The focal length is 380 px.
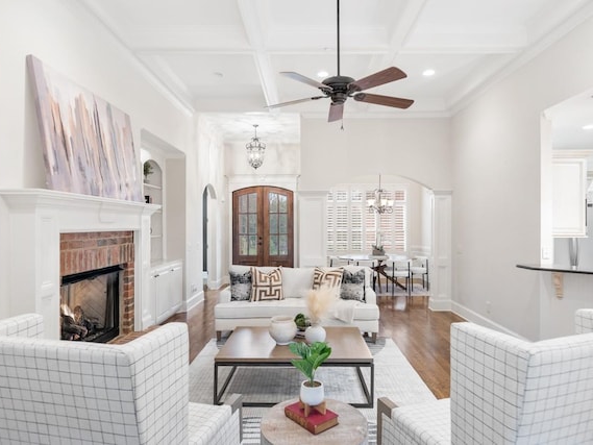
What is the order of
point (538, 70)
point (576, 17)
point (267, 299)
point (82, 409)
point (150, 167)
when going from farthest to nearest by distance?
point (150, 167) → point (267, 299) → point (538, 70) → point (576, 17) → point (82, 409)

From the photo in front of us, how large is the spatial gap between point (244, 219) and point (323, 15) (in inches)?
233

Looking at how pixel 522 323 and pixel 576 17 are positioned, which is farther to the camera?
pixel 522 323

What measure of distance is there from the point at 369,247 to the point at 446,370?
603cm

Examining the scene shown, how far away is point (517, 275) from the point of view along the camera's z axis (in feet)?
14.0

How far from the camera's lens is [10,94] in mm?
2484

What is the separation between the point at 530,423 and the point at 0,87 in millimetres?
3220

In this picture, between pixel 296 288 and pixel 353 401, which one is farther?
pixel 296 288

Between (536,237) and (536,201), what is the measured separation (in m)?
0.37

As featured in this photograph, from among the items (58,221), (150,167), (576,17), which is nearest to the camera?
(58,221)

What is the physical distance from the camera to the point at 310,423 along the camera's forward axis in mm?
1773

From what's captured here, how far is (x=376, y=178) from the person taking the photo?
375 inches

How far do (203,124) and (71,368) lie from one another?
6133mm

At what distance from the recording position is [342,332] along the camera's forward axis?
3571 millimetres

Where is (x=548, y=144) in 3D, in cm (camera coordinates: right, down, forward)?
(255, -79, 383)

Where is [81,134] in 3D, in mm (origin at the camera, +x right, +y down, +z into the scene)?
(-1737, -709, 3116)

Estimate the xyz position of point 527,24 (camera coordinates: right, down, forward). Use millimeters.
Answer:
(2296, -1964, 3760)

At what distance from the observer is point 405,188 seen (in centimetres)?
951

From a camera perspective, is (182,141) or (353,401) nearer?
(353,401)

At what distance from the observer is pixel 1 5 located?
2.40 meters

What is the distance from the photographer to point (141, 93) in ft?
14.5

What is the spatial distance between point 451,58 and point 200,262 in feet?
16.3

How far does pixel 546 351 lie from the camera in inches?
47.4
